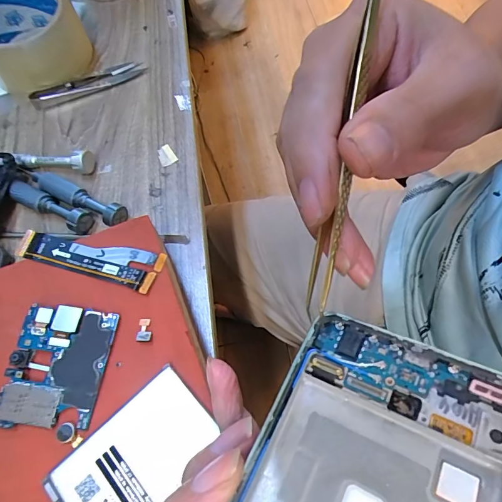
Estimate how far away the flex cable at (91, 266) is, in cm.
22.7
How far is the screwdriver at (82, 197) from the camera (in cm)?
28.7
